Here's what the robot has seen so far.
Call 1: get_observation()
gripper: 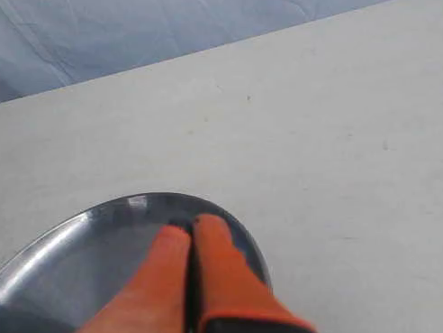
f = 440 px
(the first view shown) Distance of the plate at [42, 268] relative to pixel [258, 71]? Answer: Around 0.357 m.
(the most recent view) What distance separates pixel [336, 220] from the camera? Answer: Around 0.356 m.
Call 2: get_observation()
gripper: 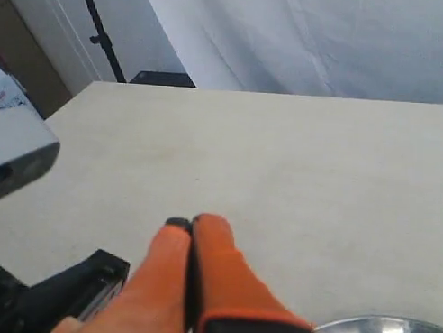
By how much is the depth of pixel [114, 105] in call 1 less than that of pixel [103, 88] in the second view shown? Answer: 0.438 m.
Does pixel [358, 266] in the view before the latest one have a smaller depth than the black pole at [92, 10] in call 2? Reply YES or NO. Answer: YES.
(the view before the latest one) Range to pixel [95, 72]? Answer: Around 0.922 m.
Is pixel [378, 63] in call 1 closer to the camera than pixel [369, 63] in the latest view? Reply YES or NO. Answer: YES.
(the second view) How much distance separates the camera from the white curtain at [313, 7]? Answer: Around 0.825 m.
